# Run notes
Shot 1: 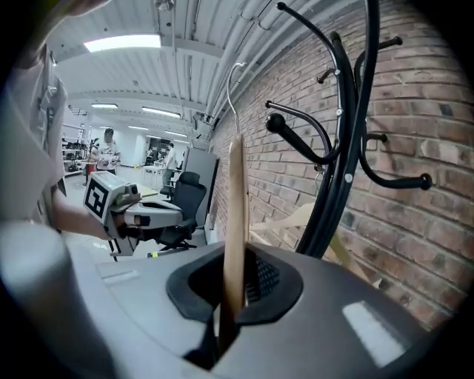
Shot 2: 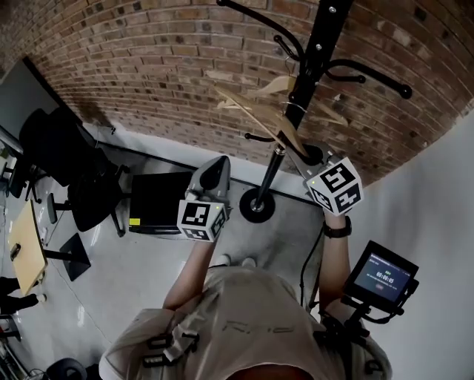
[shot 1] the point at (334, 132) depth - 30 cm.
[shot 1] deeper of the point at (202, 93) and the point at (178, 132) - The point at (178, 132).
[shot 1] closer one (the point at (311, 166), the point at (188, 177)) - The point at (311, 166).
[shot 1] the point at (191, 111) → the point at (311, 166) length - 375 cm.
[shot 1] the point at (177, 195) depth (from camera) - 142 cm.
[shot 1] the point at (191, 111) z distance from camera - 285 cm.
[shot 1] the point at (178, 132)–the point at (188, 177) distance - 306 cm.
